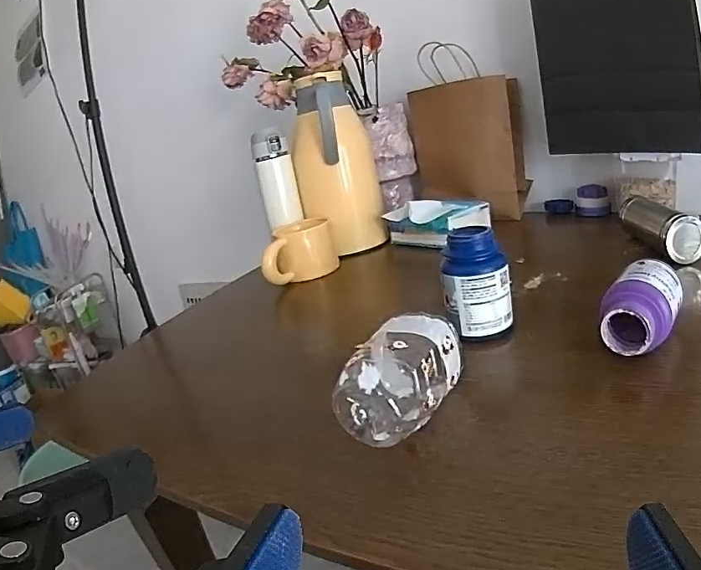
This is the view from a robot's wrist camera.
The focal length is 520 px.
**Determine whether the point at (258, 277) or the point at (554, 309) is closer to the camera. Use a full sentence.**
When the point at (258, 277) and the point at (554, 309) are compared by distance to the camera, the closer is the point at (554, 309).

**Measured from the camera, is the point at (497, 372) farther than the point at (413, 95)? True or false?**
false

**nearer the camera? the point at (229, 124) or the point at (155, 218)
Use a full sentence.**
For the point at (229, 124) versus the point at (155, 218), closer to the camera is the point at (229, 124).

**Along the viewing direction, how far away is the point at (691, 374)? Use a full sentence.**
Seen from the camera, the point at (691, 374) lies at a depth of 327 millimeters.

